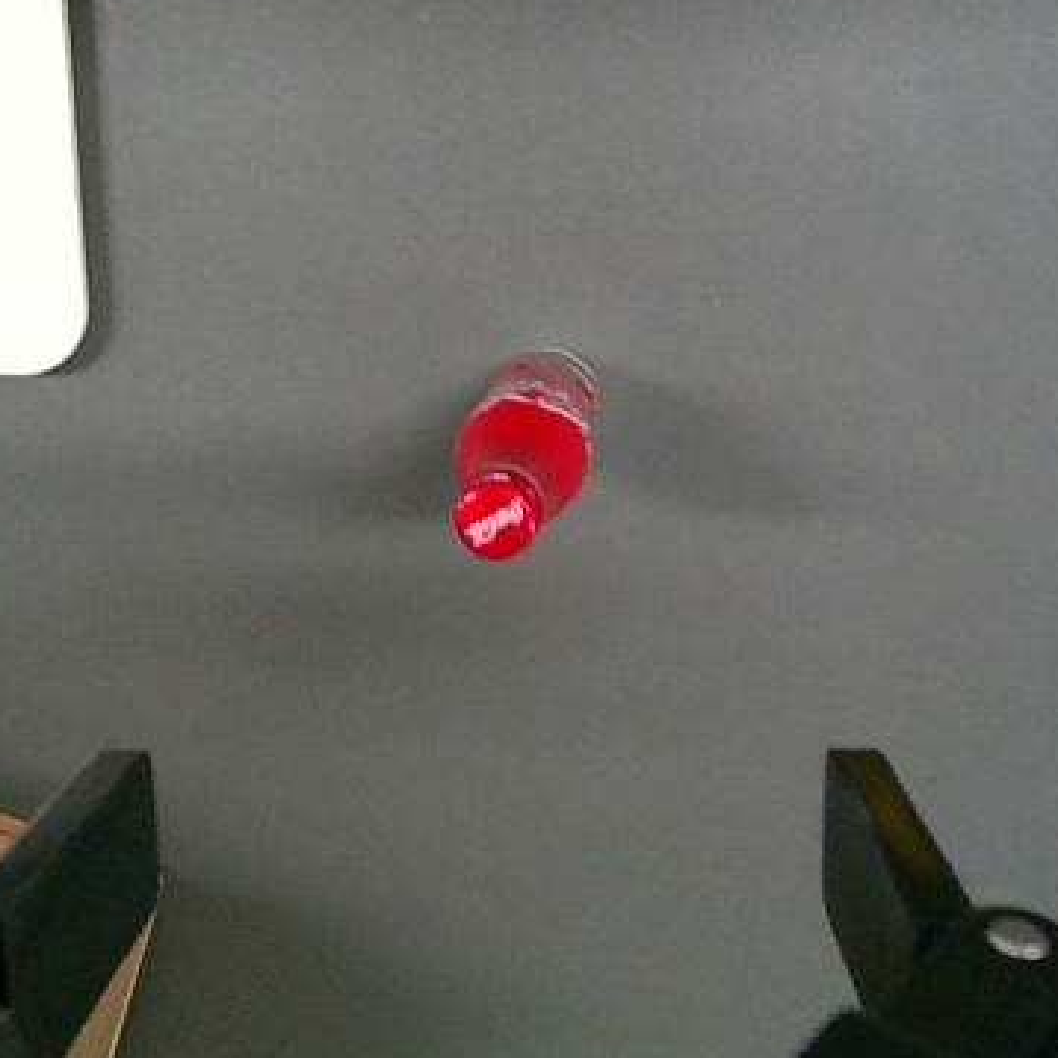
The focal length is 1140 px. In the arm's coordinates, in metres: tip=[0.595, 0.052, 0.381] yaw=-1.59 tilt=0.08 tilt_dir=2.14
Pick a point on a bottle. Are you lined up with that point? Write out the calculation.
Bottle: pixel (524, 444)
Spot straight below the gripper: (588, 347)
Offset right in the image ≈ -0.018 m
Offset up in the image ≈ -0.013 m
Image right, in the arm's axes = (cos(yaw), sin(yaw)) = (cos(-1.59), sin(-1.59)) = (-0.019, -1.000)
Image up, in the arm's axes = (-sin(yaw), cos(yaw)) = (1.000, -0.019)
Move = offset right × image right + offset up × image up = -0.018 × (-0.019, -1.000) + (-0.013) × (1.000, -0.019) = (-0.013, 0.018) m
Target = tip + move = (0.595, 0.052) + (-0.013, 0.018) = (0.582, 0.070) m
Length of the move = √((-0.013)² + 0.018²) = 0.022 m
Lined up (within 0.02 m)? 0.022 ≥ 0.02, so no
